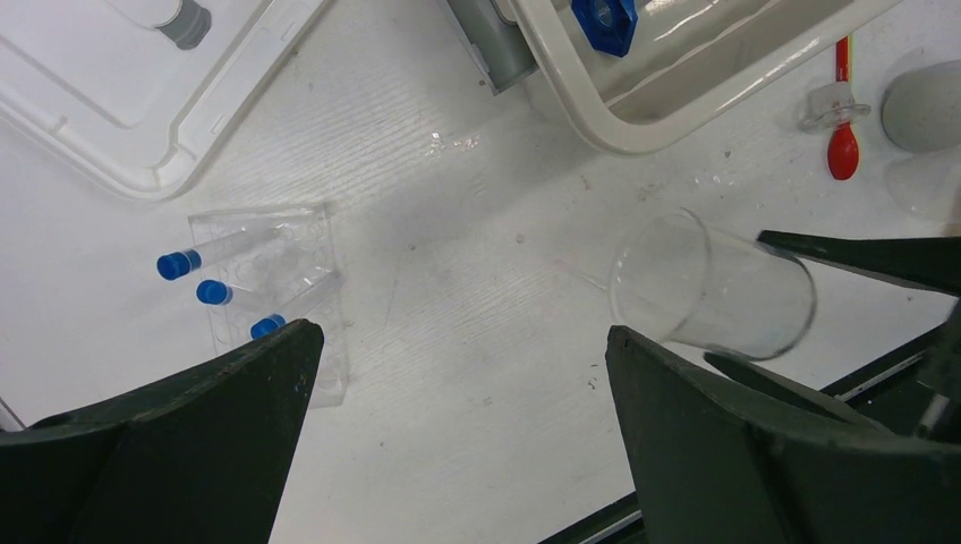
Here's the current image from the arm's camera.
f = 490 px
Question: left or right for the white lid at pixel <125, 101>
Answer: left

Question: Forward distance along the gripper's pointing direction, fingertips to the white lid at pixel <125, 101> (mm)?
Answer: 190mm

